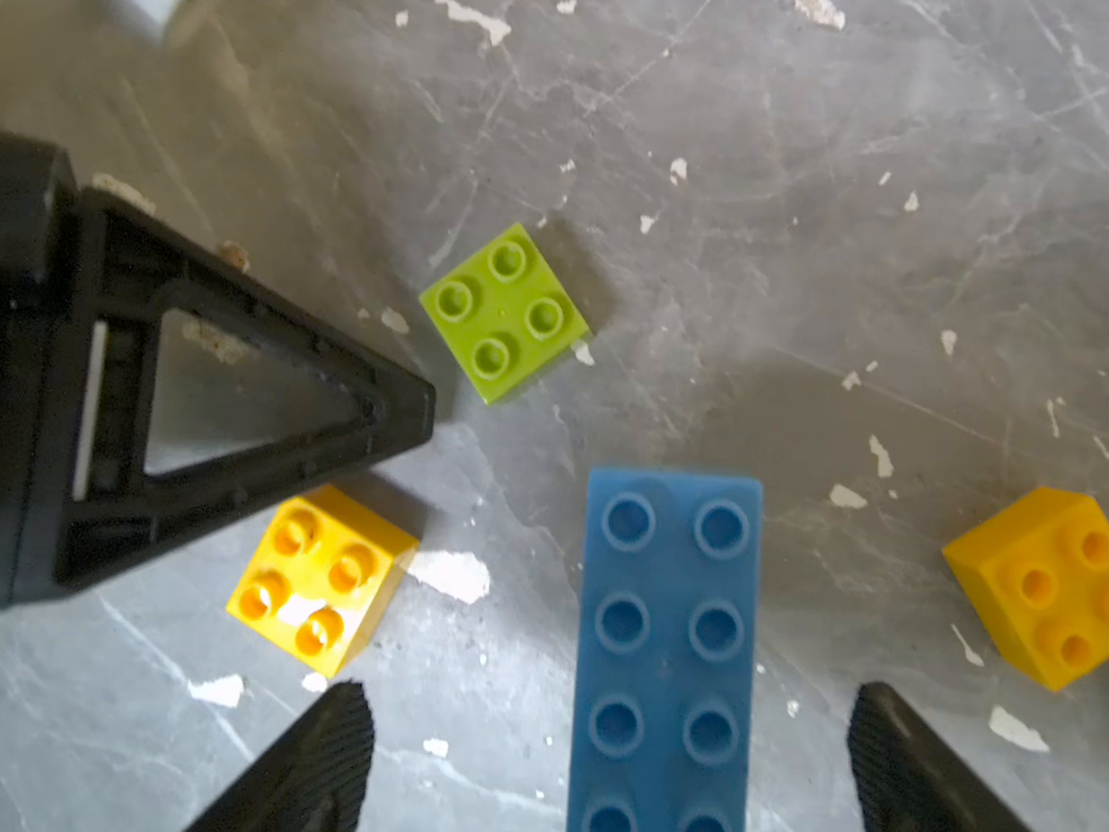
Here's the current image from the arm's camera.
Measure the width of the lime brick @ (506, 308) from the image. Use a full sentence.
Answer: Edge to edge, the lime brick @ (506, 308) spans 3.2 cm.
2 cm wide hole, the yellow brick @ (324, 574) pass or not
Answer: nope
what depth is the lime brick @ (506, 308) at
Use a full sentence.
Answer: The estimated depth of the lime brick @ (506, 308) from the camera is 15.2 cm.
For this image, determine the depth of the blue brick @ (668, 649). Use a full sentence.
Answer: The depth of the blue brick @ (668, 649) is 9.3 cm.
